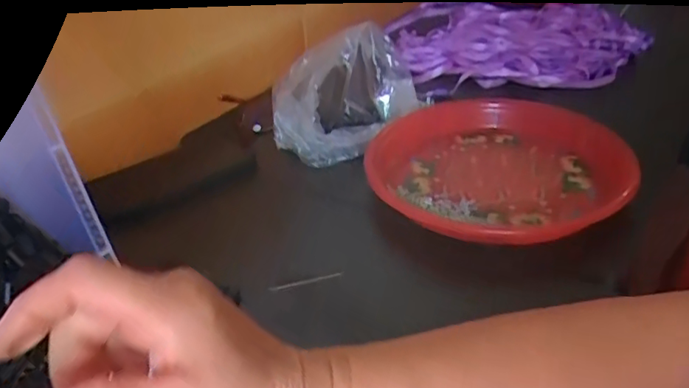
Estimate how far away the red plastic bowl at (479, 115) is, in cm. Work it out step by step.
Opposite edges: (364, 171), (641, 172)
Physical span ≈ 26.2 cm
Span in pixels = √((641 − 364)² + (172 − 171)²) = 277 px
Focal length ≈ 580 px
Depth = focal length × physical span ÷ span in pixels = 580 × 26.2 ÷ 277 = 54.9 cm
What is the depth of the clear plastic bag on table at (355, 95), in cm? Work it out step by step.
Opposite edges: (275, 142), (404, 65)
Physical span ≈ 15.6 cm
Span in pixels = √((404 − 275)² + (142 − 65)²) = 150 px
Depth = focal length × physical span ÷ span in pixels = 580 × 15.6 ÷ 150 = 60.3 cm
